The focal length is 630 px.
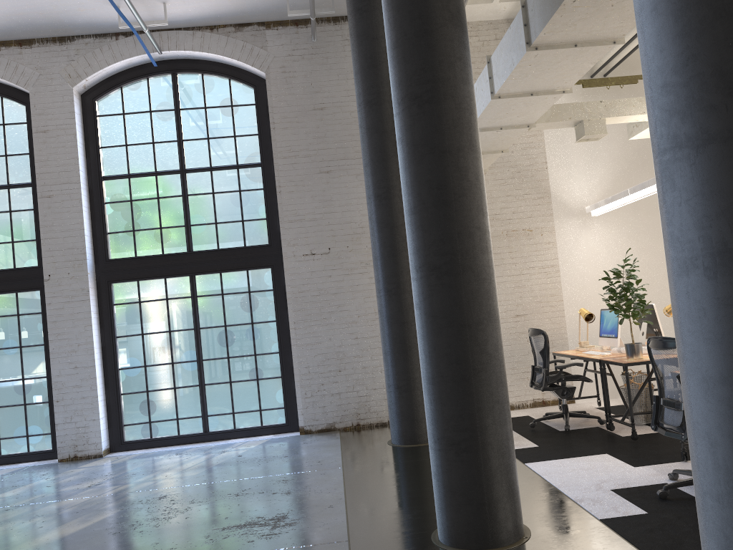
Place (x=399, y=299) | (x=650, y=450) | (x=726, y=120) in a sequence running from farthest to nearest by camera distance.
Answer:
(x=399, y=299)
(x=650, y=450)
(x=726, y=120)

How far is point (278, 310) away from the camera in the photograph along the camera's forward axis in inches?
332

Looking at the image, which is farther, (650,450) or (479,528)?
(650,450)

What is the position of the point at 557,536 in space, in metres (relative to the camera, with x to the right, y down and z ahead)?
(1.15, 1.51, 3.81)

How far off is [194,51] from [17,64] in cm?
225

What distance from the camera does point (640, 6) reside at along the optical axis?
39.9 inches

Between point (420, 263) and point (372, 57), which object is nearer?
point (420, 263)

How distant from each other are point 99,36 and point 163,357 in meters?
4.26

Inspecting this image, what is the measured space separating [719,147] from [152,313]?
8263 millimetres

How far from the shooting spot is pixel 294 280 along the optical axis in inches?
324

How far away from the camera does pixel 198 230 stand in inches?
335

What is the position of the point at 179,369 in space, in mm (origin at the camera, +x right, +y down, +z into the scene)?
(-2475, 1124, 8391)

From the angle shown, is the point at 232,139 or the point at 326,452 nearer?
the point at 326,452

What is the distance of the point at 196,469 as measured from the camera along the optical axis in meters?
6.69

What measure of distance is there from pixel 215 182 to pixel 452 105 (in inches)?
212

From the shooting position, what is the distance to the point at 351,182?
8335mm

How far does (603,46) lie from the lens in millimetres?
4120

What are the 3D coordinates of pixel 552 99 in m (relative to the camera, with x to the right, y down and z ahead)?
(1.50, -1.49, 5.12)

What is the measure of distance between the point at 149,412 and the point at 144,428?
225 millimetres

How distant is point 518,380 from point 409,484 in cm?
348

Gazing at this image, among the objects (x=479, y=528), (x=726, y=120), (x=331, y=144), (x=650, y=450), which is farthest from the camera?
(x=331, y=144)

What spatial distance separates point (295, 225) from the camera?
826 cm

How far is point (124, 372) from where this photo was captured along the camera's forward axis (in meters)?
8.35
